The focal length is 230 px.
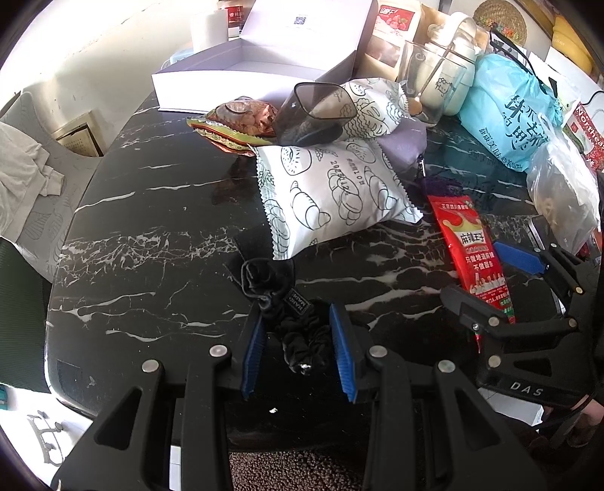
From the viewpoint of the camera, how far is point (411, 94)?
285mm

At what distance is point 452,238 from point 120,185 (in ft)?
1.135

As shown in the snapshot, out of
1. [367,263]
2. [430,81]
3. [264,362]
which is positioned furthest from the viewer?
[430,81]

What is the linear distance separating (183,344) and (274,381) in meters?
0.066

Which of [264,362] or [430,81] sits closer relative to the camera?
[264,362]

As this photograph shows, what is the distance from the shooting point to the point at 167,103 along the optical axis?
0.263 metres

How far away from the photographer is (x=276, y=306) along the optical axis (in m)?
0.124

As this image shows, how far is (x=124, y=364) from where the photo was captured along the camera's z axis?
0.385 feet

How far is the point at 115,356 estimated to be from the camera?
11.8 centimetres

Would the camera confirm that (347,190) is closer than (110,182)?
Yes

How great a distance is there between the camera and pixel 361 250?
7.11 inches

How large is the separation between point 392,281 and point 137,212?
9.28 inches

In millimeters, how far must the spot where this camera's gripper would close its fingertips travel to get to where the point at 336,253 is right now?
63

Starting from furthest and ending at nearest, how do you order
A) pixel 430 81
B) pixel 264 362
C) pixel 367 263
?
pixel 430 81, pixel 367 263, pixel 264 362

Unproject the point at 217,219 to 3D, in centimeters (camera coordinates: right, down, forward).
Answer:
(-6.9, -2.2, 18.8)

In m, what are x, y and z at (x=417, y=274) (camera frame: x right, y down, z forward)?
(0.096, 0.024, 0.172)

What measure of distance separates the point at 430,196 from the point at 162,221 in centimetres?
25.6

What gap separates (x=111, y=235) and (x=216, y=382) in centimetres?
19.1

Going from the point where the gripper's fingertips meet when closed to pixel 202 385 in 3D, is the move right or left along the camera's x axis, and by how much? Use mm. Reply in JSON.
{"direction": "left", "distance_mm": 30}

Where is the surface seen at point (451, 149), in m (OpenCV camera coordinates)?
(0.223, -0.141, 0.268)

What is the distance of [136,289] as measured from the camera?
0.148m

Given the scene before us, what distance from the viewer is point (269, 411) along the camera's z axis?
11.9 cm

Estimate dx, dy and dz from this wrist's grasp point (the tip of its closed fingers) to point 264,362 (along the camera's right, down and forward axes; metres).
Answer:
(-0.022, 0.041, 0.006)

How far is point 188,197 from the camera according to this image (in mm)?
197

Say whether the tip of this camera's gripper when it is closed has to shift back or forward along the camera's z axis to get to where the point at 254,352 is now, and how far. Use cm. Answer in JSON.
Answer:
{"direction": "back", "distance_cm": 4.5}

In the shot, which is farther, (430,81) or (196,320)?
(430,81)

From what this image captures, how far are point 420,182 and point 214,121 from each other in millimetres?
208
